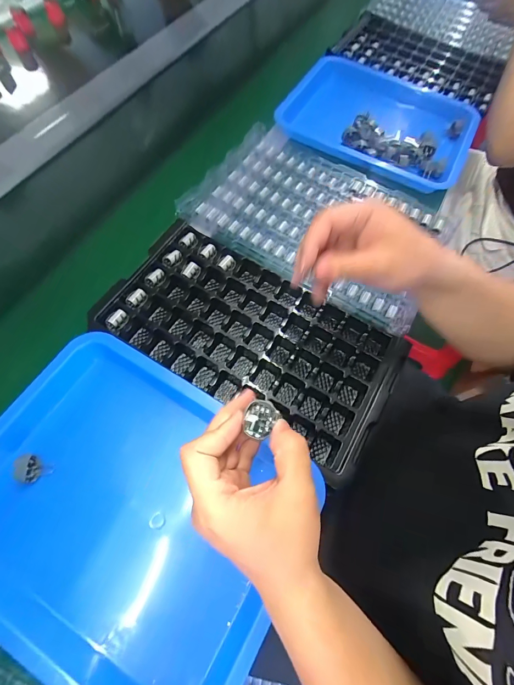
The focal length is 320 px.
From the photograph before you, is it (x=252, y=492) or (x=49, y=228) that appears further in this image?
(x=49, y=228)

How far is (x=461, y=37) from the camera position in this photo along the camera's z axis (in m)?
0.743

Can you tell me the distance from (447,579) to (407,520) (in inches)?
3.89

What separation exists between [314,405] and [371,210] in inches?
8.99

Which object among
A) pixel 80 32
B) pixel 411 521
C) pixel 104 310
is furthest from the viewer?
pixel 80 32

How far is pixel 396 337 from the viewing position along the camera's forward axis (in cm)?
39.9

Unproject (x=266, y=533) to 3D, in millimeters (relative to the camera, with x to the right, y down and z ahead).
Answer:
(6, 124, 206)

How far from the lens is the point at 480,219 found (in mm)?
711

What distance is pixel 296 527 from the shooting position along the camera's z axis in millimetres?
210

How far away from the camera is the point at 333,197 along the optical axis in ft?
1.649

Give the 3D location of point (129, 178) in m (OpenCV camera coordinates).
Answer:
(-0.773, -0.995, 1.916)

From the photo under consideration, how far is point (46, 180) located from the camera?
1.690m

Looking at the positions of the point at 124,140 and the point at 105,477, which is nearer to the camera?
the point at 105,477

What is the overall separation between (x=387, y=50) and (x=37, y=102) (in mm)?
1564

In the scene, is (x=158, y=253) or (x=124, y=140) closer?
(x=158, y=253)

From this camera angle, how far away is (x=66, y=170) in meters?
1.711

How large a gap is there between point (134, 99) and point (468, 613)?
2.066 meters

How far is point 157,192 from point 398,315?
2051 mm

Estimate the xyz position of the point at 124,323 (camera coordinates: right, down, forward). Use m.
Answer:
(-0.168, -0.024, 0.400)

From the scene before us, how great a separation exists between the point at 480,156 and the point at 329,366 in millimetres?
841

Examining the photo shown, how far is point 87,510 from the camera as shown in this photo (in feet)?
1.350

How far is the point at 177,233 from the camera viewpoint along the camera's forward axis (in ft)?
1.469

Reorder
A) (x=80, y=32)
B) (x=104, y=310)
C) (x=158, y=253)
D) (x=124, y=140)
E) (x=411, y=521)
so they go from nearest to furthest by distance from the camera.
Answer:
(x=411, y=521), (x=104, y=310), (x=158, y=253), (x=80, y=32), (x=124, y=140)
